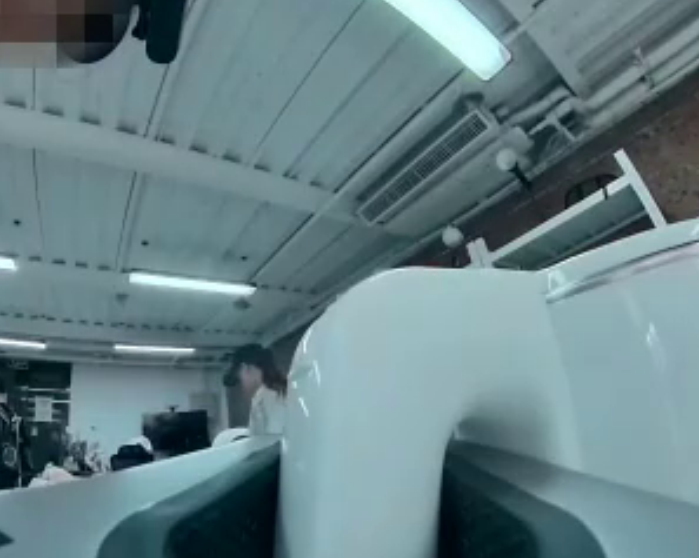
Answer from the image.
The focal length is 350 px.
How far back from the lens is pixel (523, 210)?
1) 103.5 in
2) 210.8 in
1
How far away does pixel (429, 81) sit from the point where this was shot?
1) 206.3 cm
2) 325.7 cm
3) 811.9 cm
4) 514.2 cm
1
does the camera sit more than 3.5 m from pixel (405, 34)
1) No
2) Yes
1
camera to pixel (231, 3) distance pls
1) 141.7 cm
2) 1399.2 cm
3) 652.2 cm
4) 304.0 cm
1
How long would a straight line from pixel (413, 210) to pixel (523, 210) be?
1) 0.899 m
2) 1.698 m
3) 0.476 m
1
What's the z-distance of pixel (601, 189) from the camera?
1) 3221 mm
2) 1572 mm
2
